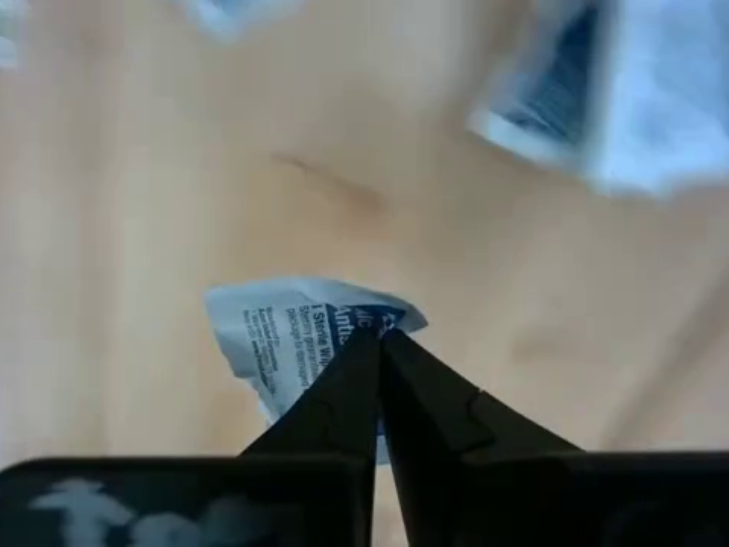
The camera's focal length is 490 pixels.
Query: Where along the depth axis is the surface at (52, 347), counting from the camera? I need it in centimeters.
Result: 20.8 centimeters
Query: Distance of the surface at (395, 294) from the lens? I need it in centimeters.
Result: 15.6 centimeters
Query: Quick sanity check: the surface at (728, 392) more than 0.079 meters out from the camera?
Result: Yep
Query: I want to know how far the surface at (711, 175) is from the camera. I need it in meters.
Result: 0.120 meters
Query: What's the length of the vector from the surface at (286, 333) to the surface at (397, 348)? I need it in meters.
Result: 0.028 meters
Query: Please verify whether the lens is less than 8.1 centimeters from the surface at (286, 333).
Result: Nope
